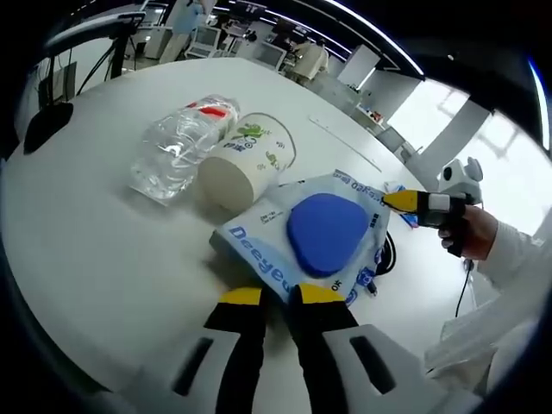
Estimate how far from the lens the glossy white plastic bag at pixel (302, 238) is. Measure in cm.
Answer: roughly 15 centimetres
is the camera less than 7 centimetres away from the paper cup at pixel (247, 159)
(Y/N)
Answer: N
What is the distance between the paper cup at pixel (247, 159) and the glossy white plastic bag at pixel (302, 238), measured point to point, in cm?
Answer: roughly 8 centimetres
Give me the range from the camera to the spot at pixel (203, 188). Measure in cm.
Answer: roughly 14 centimetres
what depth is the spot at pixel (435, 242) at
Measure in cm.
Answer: roughly 47 centimetres
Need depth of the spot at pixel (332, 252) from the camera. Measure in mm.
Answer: roughly 150 millimetres
